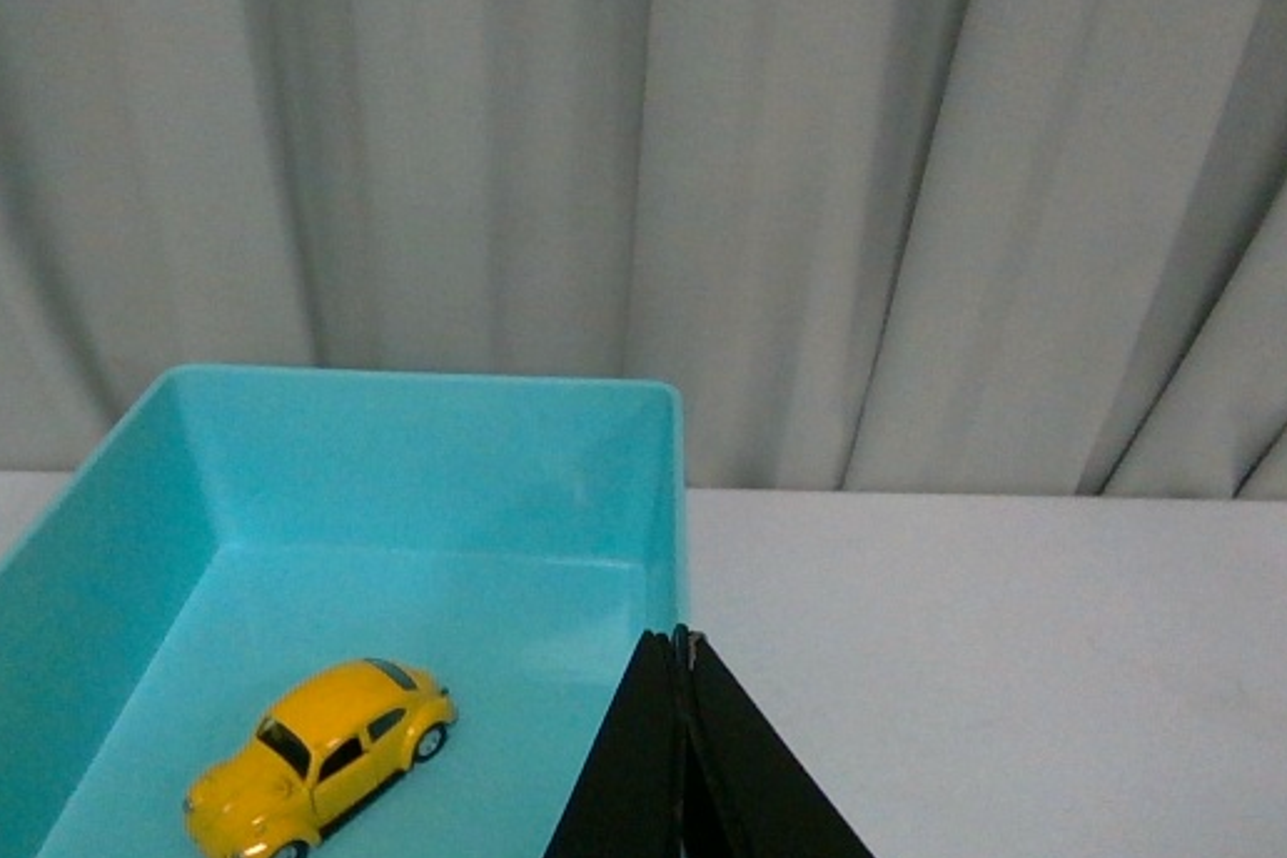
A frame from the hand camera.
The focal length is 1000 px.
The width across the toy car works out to 5cm.
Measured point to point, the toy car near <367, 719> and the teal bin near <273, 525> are 17cm apart.
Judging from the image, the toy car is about 10cm long.
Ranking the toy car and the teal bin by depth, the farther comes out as the teal bin.
